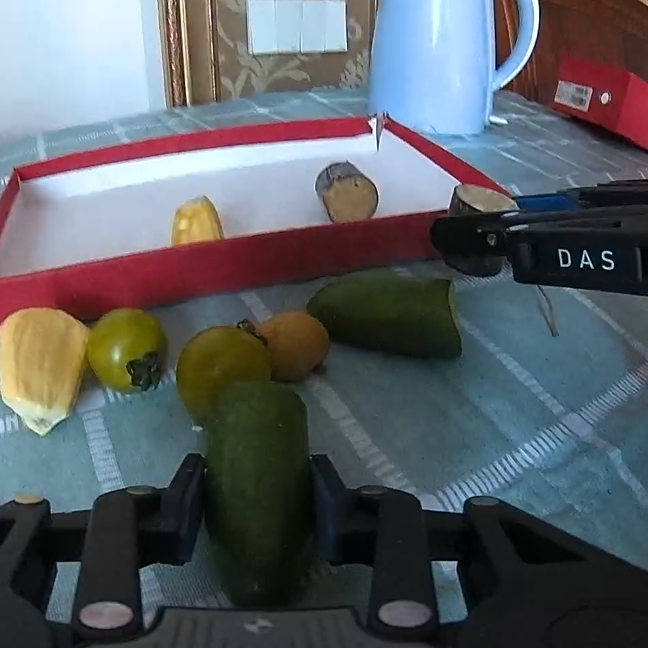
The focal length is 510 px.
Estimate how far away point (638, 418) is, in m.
0.19
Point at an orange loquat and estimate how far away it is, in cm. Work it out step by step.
Position in the image: (297, 344)
Endpoints: (283, 311), (308, 375)
Apparent size = √((308 − 283)² + (375 − 311)²) = 69 px
True size ≈ 2.8 cm
Distance from the camera = focal length × true size ÷ apparent size = 510 × 2.8 ÷ 69 = 20.7 cm
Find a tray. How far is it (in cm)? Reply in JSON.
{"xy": [126, 286], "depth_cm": 23.8}
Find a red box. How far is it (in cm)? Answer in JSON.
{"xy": [630, 109], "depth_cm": 51.4}
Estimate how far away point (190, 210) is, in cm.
24.4
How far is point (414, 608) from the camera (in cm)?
6.1
